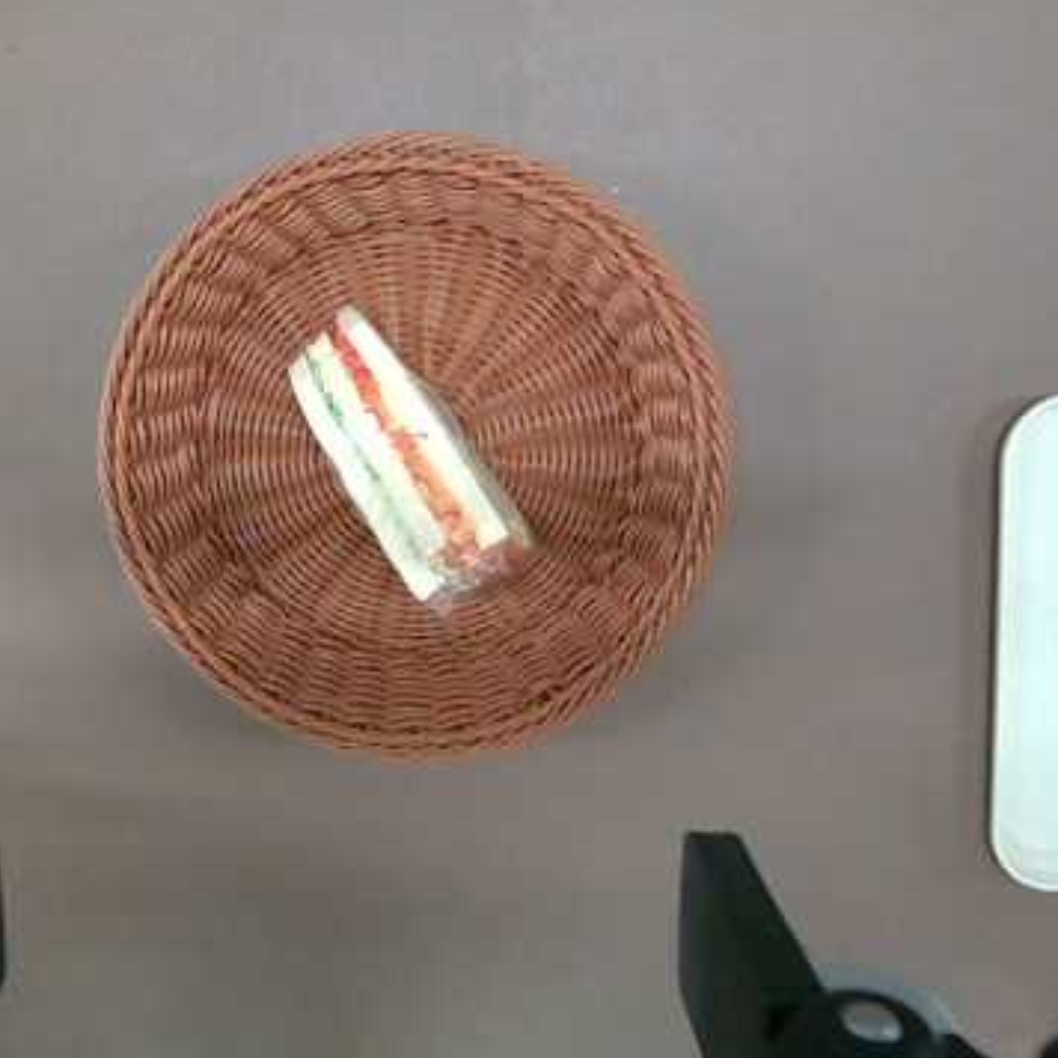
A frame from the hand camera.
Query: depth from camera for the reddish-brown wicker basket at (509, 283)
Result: 56 centimeters.
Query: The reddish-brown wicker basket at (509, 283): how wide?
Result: 29 centimeters.
